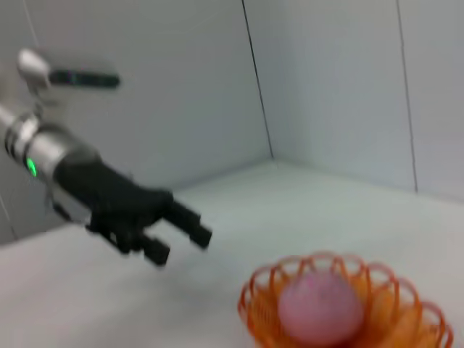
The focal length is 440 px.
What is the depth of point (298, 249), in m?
0.53
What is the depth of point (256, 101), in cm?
94.3
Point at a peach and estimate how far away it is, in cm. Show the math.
Pixel: (320, 307)
Edge pixels: (286, 331), (351, 288)
Size in the image = sqrt((351 - 286)^2 + (331 - 288)^2) = 78 px
True size: about 6.2 cm
Distance from the camera = focal length * true size / size in the image = 440 * 6.2 / 78 = 35.0 cm
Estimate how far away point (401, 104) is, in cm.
60.9
